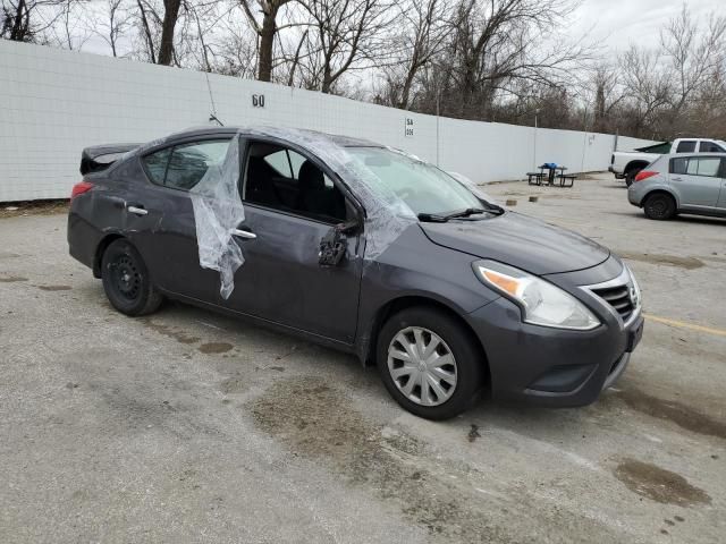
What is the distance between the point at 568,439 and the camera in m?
3.10

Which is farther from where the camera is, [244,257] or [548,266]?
[244,257]

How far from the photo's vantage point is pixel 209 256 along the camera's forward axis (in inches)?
154

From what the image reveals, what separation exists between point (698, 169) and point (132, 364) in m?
11.9

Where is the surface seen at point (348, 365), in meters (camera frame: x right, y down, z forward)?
(-0.10, 0.65, 3.92)

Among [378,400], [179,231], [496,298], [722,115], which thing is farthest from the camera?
[722,115]

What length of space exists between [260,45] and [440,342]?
18.5m

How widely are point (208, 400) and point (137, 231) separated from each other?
1.67 meters

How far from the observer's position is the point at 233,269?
3826mm

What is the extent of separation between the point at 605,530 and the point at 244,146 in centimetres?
312

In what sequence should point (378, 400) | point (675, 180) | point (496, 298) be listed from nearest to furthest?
point (496, 298), point (378, 400), point (675, 180)

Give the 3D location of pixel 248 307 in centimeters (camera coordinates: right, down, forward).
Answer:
(-78, 24, 383)

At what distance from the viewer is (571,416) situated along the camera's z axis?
3355 mm

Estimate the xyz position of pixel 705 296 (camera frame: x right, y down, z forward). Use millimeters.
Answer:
(3774, 269, 6191)

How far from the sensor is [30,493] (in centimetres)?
243

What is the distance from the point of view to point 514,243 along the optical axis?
324cm

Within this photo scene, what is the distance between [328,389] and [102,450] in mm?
1331

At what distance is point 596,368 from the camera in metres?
2.90

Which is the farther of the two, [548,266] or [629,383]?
[629,383]

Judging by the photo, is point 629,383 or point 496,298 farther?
point 629,383

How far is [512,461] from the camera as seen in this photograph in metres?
2.86

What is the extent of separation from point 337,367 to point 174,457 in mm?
1373

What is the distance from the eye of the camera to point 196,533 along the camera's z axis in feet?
7.36
